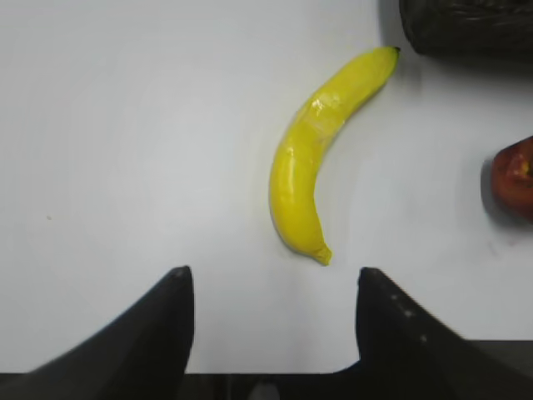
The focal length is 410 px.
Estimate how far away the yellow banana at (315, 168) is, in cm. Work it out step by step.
Real size: about 15.2 cm
Endpoints: (289, 247), (352, 59)
Size in the image = sqrt((352 - 289)^2 + (247 - 59)^2) = 198 px
Distance = focal length * real size / size in the image = 410 * 15.2 / 198 = 31.5 cm
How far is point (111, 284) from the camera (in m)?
0.296
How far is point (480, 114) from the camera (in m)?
0.341
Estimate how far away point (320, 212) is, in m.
0.315
